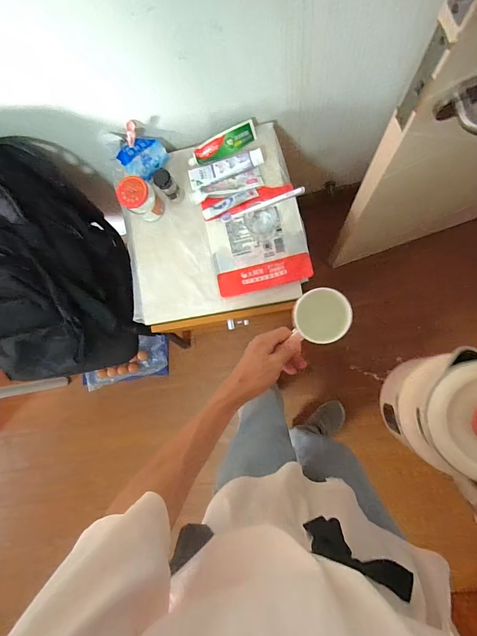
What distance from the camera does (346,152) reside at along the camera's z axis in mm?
1019

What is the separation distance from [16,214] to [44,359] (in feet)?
1.314

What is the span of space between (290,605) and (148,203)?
0.749 meters

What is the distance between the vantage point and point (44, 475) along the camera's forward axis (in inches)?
62.97

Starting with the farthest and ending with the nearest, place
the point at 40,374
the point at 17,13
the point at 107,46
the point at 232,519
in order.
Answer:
1. the point at 40,374
2. the point at 107,46
3. the point at 17,13
4. the point at 232,519

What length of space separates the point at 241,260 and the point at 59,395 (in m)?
1.212

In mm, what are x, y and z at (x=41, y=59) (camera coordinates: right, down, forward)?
(-359, -472, 621)

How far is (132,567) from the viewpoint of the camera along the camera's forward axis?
0.296 m

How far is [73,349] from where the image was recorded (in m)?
0.942

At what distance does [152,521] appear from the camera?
0.337m

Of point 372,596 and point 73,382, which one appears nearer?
point 372,596

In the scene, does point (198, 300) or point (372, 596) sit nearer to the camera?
point (372, 596)

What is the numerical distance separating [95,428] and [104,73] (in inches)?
58.36

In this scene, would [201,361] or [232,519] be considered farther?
[201,361]

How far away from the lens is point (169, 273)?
32.82 inches

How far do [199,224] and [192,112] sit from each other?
24.4 cm

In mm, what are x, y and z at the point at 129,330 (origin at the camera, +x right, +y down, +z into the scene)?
(-322, 37, 1003)

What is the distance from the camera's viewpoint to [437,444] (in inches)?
14.97

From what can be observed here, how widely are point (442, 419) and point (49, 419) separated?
5.465 ft

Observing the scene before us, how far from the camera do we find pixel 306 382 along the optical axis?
1301mm

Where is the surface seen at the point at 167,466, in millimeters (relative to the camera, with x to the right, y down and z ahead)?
(-82, 172, 396)

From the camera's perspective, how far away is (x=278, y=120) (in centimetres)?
82.8

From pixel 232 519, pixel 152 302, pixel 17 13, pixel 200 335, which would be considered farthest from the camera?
pixel 200 335
